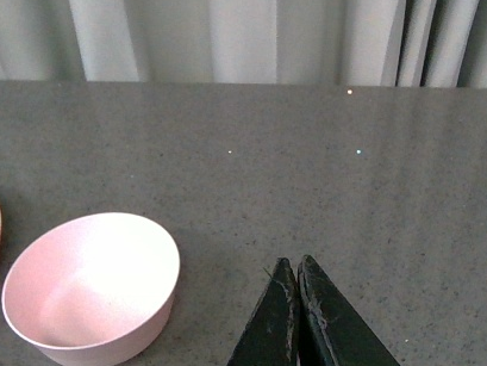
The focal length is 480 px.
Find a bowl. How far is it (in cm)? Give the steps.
Position in the image: (88, 290)
Edge pixels: (45, 354), (145, 218)
Apparent span = √((145 − 45)² + (354 − 218)²) = 169 px
Actual span ≈ 11.9 cm
Distance = focal length × actual span ÷ apparent span = 480 × 11.9 ÷ 169 = 33.8 cm
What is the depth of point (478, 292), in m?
0.371
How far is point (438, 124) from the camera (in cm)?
58.5
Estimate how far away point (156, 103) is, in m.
0.631
